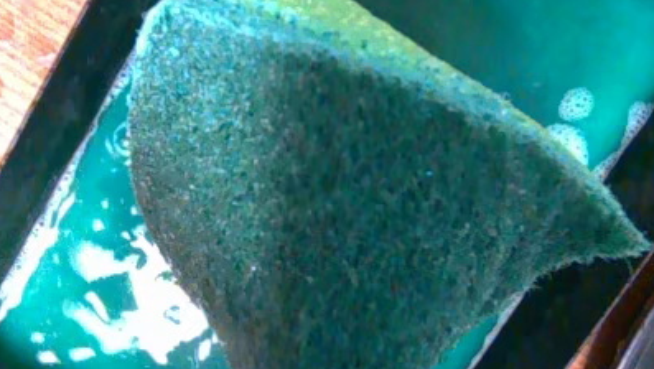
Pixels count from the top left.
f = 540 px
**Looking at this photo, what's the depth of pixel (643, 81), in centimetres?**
20.1 cm.

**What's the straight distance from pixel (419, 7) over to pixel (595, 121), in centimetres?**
8.0 cm.

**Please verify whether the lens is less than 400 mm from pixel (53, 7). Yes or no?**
Yes.

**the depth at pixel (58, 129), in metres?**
0.168 m.

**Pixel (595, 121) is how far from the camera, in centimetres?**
20.3 cm.

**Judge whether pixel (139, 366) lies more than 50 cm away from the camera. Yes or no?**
No.

